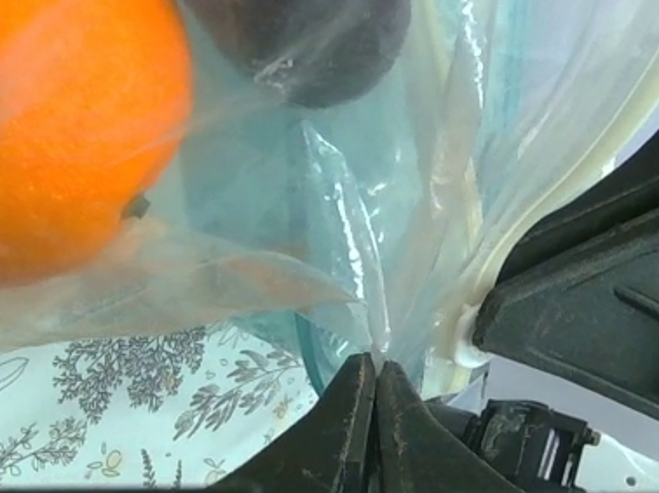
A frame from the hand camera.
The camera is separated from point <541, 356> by 14.6 cm.
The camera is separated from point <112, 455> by 26.4 cm.
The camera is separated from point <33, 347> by 22.4 cm.
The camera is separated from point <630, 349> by 15.8 cm.
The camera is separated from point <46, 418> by 23.3 cm.
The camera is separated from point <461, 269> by 14.2 cm.
